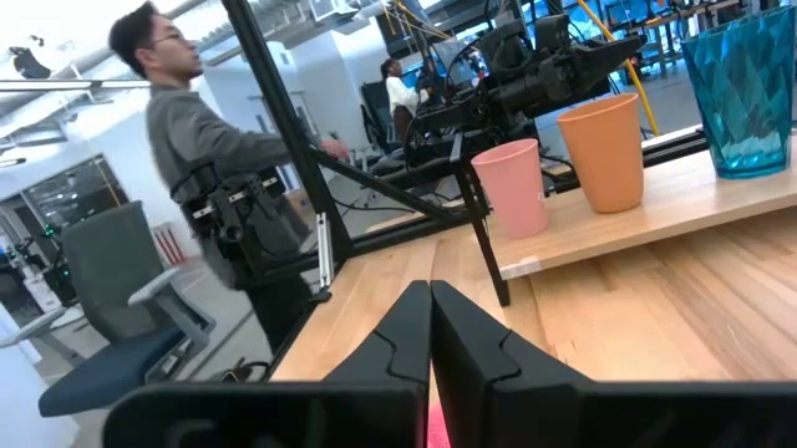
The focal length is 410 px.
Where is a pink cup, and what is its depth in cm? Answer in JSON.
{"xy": [507, 163], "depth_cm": 46.5}
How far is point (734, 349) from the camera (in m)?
0.298
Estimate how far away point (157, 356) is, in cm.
141.3
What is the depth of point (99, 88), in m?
4.033
